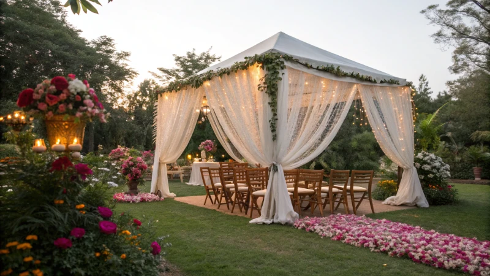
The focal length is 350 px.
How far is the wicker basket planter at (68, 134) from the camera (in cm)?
260.5
